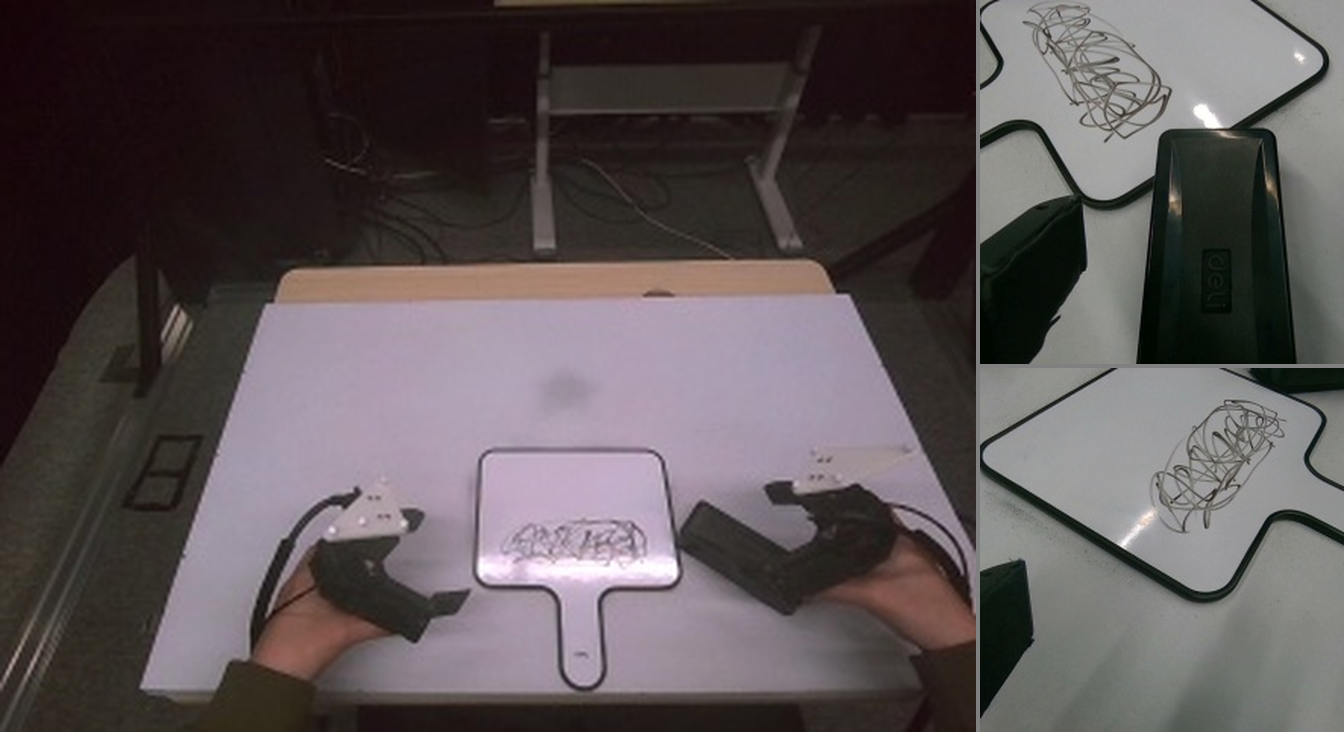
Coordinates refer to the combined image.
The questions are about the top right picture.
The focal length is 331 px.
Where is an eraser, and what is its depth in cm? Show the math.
Position in the image: (1215, 251)
Edge pixels: (1149, 246), (1283, 246)
Span in the image = 1283 - 1149 = 134 px
True span ≈ 4.7 cm
Distance = focal length * true span / span in the image = 331 * 4.7 / 134 = 11.6 cm
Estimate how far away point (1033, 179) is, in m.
0.169
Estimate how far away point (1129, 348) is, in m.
0.129
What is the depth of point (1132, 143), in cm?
17.0
